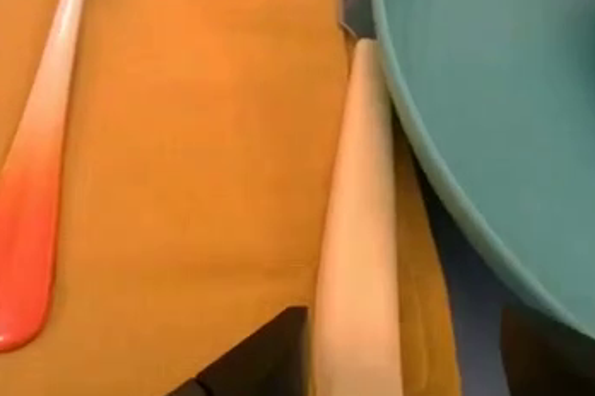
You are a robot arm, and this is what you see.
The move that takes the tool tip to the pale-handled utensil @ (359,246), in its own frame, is one centimetre left, one centimetre up and two centimetres forward.
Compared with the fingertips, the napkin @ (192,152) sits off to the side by five centimetres left.
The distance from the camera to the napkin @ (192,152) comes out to fifteen centimetres.
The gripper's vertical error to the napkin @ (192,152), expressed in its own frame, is two centimetres up.
